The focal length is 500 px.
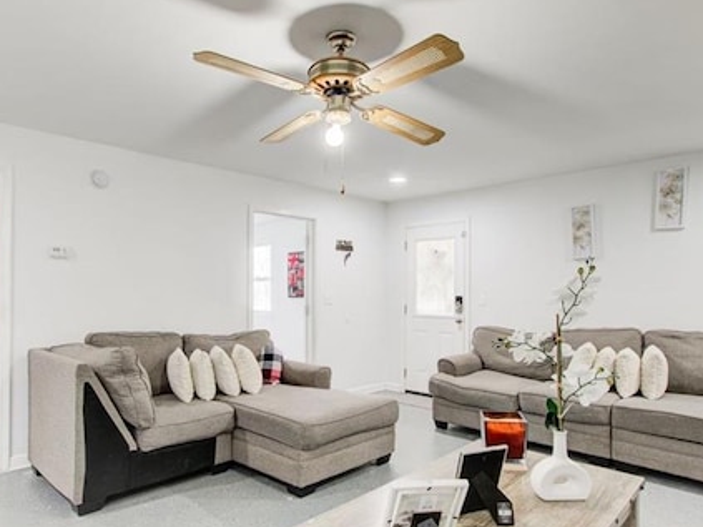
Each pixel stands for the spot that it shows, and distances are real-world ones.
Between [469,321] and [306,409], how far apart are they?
285 cm

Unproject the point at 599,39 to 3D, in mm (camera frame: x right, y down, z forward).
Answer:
(1099, -992, 2317)

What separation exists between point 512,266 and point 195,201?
3.22 meters

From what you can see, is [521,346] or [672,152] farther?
[672,152]

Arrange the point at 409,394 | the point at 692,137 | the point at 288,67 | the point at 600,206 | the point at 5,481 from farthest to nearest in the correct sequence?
the point at 409,394 > the point at 600,206 > the point at 692,137 > the point at 5,481 > the point at 288,67

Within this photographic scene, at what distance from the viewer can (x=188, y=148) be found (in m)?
3.93

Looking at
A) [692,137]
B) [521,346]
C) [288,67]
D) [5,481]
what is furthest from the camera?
[692,137]

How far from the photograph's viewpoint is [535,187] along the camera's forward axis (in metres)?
5.11

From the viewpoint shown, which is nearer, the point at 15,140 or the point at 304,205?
the point at 15,140

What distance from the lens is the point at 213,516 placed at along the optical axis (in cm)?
265

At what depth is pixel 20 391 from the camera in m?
3.29

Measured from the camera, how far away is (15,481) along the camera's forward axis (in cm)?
306

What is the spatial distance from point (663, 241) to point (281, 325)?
427 centimetres

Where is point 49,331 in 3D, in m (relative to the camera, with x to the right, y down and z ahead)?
(-2.18, 0.49, 3.45)

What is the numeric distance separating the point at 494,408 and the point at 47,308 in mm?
3481

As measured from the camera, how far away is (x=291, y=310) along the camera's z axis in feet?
20.3

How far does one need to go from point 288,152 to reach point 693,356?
3.47 m

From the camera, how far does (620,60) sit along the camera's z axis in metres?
2.54

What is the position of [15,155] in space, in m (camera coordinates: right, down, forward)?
(-2.32, -0.74, 3.38)

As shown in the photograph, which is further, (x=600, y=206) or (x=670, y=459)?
(x=600, y=206)

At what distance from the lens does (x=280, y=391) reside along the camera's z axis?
367 centimetres

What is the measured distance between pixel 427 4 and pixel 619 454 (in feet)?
10.3

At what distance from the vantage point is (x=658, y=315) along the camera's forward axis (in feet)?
14.1
